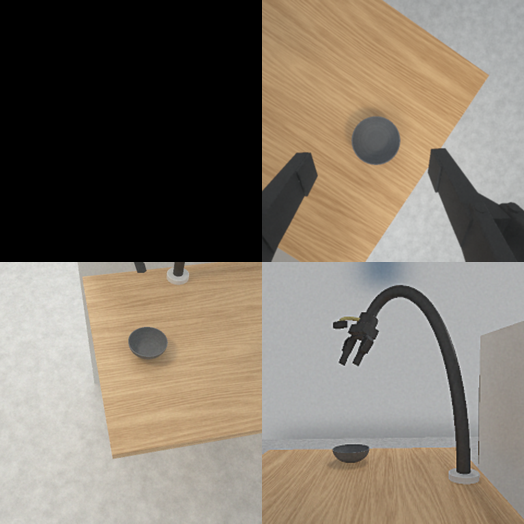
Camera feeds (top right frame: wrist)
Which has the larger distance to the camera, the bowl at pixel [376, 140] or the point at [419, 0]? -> The point at [419, 0].
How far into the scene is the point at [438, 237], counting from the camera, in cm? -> 140.9 cm.
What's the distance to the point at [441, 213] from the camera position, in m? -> 1.409 m.
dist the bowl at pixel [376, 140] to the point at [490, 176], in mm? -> 1412 mm.
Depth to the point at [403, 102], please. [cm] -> 46.8 cm.
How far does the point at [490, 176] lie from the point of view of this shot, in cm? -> 145.0 cm.
